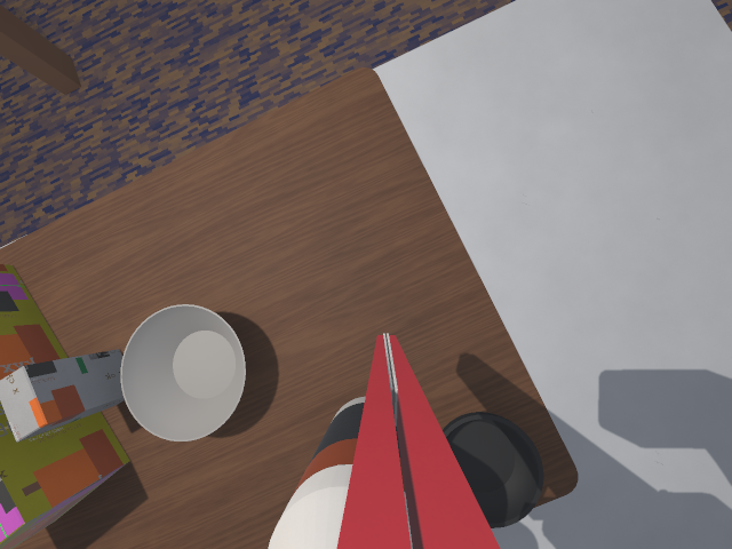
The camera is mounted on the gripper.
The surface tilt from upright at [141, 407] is 35 deg.
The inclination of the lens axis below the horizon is 82 deg.
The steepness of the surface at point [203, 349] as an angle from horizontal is 0 deg.
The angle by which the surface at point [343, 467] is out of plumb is 1 deg.
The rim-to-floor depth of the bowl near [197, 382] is 1.0 in.
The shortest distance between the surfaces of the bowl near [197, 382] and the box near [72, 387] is 0.7 in.
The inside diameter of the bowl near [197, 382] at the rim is 3.9 in.
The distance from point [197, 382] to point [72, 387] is 3.1 in.
